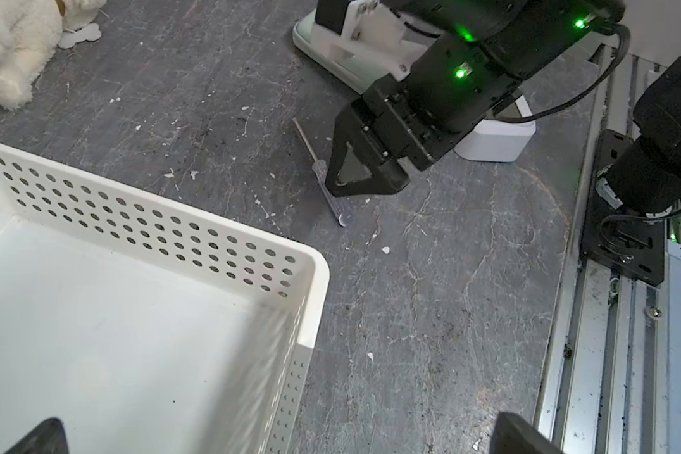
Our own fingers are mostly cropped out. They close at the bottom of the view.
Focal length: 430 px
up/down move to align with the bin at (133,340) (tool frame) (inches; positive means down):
+5.9
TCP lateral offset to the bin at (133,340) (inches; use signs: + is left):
+4.5
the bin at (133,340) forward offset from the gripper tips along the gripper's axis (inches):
7.6
